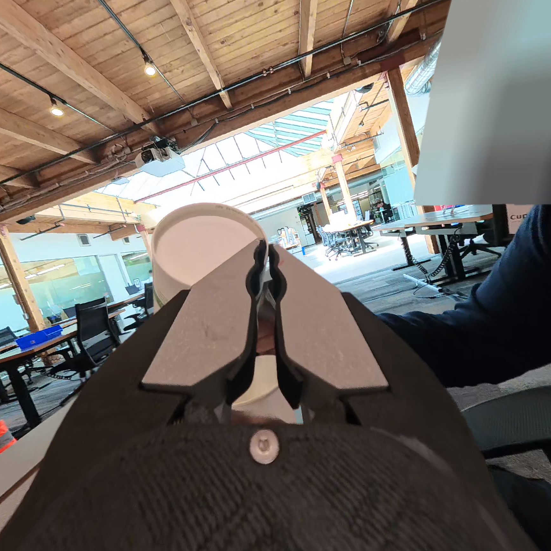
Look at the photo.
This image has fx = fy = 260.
Question: Compute the depth of the spot at (90, 117) in camera coordinates. Use a full sentence.
Answer: The spot at (90, 117) sits 11.0 ft from the camera.

Question: Depth estimate for the spot at (519, 349), please. Use a full sentence.
Answer: The spot at (519, 349) has a depth from the camera of 1.1 ft.

Question: Which lies at a shorter distance from the camera: the spot at (262, 13) or the spot at (256, 459)? Use a full sentence.
Answer: In the comparison between the spot at (262, 13) and the spot at (256, 459), the closer to the camera is the spot at (256, 459).

